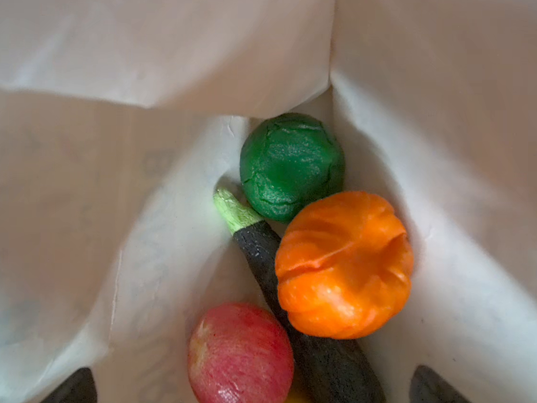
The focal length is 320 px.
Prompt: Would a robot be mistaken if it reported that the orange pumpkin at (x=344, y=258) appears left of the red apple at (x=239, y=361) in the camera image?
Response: yes

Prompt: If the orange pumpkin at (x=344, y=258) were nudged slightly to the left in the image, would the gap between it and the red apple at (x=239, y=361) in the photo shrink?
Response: yes

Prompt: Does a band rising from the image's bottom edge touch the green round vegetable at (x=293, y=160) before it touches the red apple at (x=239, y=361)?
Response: no

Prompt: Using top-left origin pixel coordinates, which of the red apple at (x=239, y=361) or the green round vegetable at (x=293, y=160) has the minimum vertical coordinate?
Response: the green round vegetable

